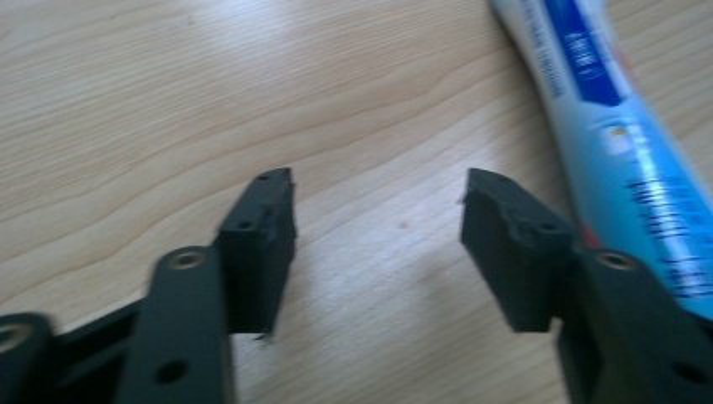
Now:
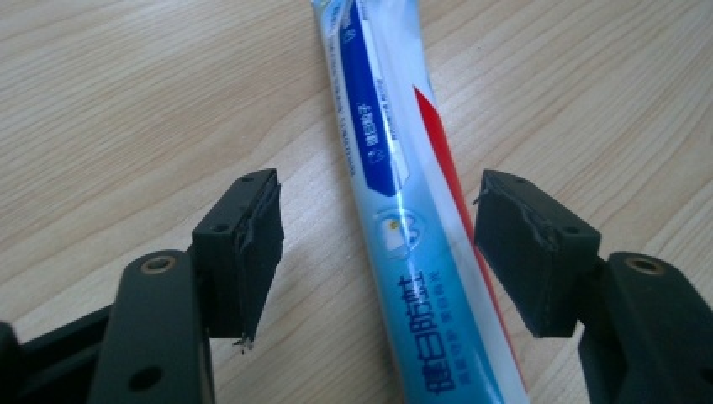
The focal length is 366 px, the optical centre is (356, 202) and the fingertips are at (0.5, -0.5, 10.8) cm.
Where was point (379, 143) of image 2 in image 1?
[595, 63]
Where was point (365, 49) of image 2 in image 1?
out of view
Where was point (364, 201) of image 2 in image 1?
[573, 117]
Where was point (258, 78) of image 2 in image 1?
[434, 35]
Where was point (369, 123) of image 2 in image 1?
[580, 47]
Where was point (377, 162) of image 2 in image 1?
[593, 78]
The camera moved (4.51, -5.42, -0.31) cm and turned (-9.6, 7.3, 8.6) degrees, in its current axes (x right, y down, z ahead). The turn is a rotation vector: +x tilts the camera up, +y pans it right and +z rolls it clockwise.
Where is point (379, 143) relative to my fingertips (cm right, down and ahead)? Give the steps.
In image 1: (595, 63)
Lens distortion: small
Without the rotation = (595, 63) rotated by (9.6, -7.3, -8.6) degrees = (523, -32)
Parallax in y = -32 - 143 = -175 px
Pixels from centre = -32 - 202 = -234 px
Depth = (focal length * move down - pixels from centre * move ahead) / parallax = (366 * (-5.42) - (-234) * (-0.31)) / (-175) = (-1983.72 - 72.54) / (-175) = -2056.26 / (-175) = 11.8 cm
Right of the camera = (x - centre x) * depth / focal length = (379 - 356) * 11.8 / 366 = 0.7 cm
Down from the camera = (y - centre y) * depth / focal length = (143 - 202) * 11.8 / 366 = -1.9 cm
Offset = (right, down, depth) - fingertips = (0.7, -1.9, 11.8) - (0.5, -0.5, 10.8) = (0.2, -1.4, 1.0) cm
Would the fingertips close on that exact spot? maybe
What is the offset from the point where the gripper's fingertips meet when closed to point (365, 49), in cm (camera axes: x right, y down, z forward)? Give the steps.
In image 1: out of view, so can't triangulate
Depth by eye ~ 12.7 cm
Right of the camera = (x - centre x) * depth / focal length = (365 - 356) * 12.7 / 366 = 0.3 cm
Down from the camera = (y - centre y) * depth / focal length = (49 - 202) * 12.7 / 366 = -5.3 cm
Offset = (right, down, depth) - fingertips = (0.3, -5.3, 12.7) - (0.5, -0.5, 10.8) = (-0.2, -4.8, 1.9) cm
Would the fingertips close on that exact spot? no
